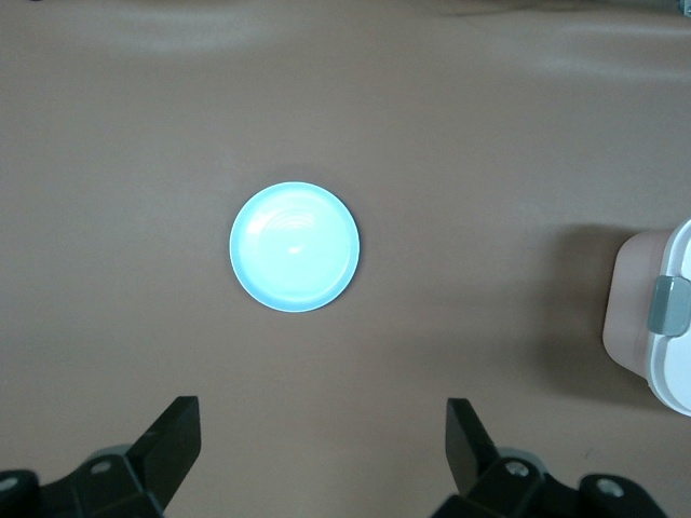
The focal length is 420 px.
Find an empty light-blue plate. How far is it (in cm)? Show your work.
Pixel: (294, 246)
Edges: (229, 247), (360, 247)
Size in pixels = 360 - 229 = 131 px
Physical size ≈ 18.9 cm
Depth = focal length * physical size / size in pixels = 420 * 18.9 / 131 = 60.6 cm
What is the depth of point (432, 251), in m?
0.61
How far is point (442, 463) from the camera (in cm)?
62.3
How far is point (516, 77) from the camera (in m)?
0.60
